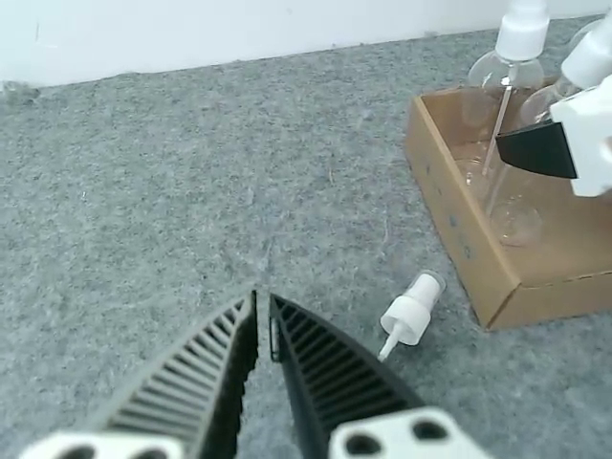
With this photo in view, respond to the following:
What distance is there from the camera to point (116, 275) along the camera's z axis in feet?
0.925

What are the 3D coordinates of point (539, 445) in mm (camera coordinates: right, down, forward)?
(114, 103, 209)

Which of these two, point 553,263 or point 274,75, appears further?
point 274,75

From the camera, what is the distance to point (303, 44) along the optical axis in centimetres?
42.9

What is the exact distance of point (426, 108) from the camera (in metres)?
0.308

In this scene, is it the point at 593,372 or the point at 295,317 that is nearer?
the point at 295,317

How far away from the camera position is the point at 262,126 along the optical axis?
1.150 feet

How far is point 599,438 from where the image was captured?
209 mm

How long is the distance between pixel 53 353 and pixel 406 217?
23.7 cm

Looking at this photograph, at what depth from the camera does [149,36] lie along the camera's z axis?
414 millimetres

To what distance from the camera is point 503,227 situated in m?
0.287

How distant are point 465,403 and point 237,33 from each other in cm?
37.3

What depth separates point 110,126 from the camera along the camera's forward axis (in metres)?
0.368

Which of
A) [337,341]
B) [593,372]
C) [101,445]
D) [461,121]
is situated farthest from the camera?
[461,121]

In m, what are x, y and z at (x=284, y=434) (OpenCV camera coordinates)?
(-0.010, 0.103, 0.221)

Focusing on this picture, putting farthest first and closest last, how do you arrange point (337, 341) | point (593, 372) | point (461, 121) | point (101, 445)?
point (461, 121) → point (593, 372) → point (337, 341) → point (101, 445)

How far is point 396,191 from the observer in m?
0.305

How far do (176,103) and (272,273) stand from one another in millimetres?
196

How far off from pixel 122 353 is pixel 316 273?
12.3 centimetres

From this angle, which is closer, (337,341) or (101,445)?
(101,445)

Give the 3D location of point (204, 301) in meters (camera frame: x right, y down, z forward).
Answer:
(-0.062, 0.042, 0.266)

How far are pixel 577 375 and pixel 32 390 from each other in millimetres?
300

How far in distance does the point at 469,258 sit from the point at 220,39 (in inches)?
12.62
